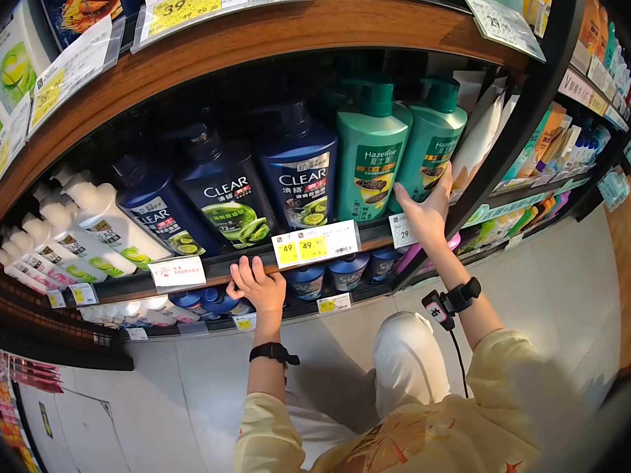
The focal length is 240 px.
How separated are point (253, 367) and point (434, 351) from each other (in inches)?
13.61

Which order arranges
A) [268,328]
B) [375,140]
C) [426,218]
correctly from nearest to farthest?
1. [375,140]
2. [426,218]
3. [268,328]

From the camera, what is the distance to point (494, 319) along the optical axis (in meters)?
0.260

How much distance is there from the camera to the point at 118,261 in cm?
32.2

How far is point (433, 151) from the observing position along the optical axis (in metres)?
0.256

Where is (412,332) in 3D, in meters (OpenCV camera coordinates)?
(0.189, 0.186, 0.419)

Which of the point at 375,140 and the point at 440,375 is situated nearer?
the point at 375,140

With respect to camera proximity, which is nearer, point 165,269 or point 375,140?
point 375,140

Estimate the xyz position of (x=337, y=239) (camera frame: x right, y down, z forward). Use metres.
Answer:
(0.033, 0.004, 0.356)

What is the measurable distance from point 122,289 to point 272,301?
29.9 cm

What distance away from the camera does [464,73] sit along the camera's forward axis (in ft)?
0.738

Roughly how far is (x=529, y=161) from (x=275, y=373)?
2.063ft

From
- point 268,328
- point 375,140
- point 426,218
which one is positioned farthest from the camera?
point 268,328

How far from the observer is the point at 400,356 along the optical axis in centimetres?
40.2

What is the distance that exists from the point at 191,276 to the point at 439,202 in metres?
0.392

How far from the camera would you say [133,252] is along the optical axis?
0.287m

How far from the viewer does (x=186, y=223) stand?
28.1 cm

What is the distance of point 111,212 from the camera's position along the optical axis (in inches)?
8.66

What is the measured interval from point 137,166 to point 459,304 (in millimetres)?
445

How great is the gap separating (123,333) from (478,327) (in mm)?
989

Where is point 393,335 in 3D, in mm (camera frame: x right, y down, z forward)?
(152, 192, 424)

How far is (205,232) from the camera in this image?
32.2 cm

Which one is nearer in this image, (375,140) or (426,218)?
(375,140)
